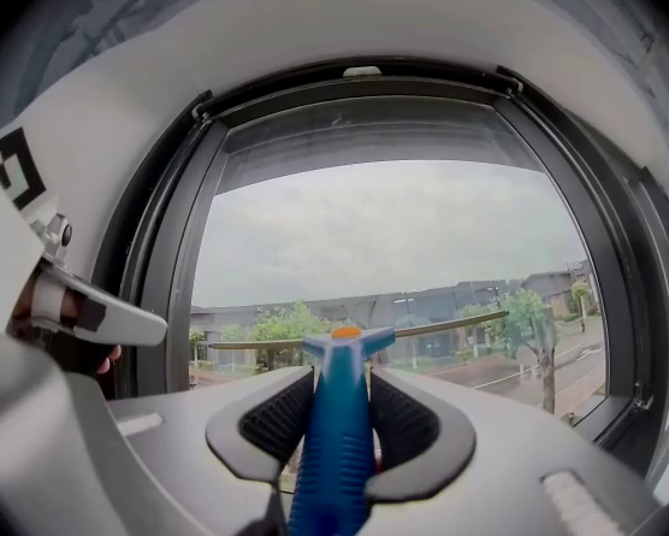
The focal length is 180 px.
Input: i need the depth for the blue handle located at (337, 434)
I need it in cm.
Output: 6.2 centimetres
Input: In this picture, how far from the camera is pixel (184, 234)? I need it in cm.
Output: 29.1 centimetres
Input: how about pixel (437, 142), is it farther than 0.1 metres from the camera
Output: yes
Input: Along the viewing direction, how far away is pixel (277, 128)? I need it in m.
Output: 0.389 metres
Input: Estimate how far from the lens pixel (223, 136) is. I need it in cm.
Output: 39.7 centimetres
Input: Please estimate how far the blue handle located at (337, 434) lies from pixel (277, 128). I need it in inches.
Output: 21.8 inches
